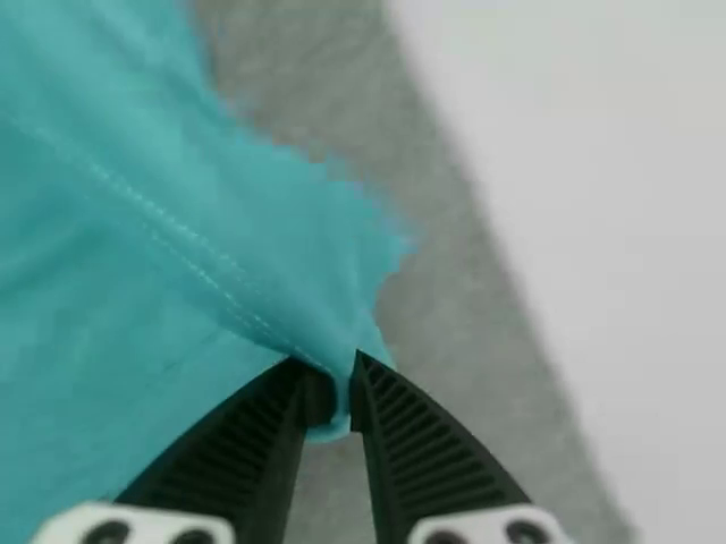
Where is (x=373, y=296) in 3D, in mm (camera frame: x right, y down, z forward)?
(0, 12, 252)

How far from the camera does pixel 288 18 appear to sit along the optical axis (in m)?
0.217

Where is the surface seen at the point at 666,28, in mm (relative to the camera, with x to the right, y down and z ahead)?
(164, -137, 286)

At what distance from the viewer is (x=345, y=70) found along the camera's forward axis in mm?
236

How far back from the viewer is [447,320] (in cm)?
29.3

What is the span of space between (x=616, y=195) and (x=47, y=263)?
285mm

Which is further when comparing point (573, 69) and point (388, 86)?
point (573, 69)

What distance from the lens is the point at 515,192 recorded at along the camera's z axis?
0.309 m

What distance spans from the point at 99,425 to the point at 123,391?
0.013 meters

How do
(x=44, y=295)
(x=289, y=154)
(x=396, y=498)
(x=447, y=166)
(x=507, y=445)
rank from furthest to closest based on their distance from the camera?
(x=507, y=445), (x=447, y=166), (x=289, y=154), (x=44, y=295), (x=396, y=498)

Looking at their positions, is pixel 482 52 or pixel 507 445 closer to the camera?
pixel 482 52

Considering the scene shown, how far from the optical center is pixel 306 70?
0.734 ft

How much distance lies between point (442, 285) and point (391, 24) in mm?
137

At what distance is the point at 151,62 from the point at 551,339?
0.284 m

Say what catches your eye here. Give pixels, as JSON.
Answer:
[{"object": "teal shirt", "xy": [149, 261]}]

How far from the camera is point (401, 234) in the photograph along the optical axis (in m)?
0.265

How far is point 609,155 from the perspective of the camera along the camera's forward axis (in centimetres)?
29.7

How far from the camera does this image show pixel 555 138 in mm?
299
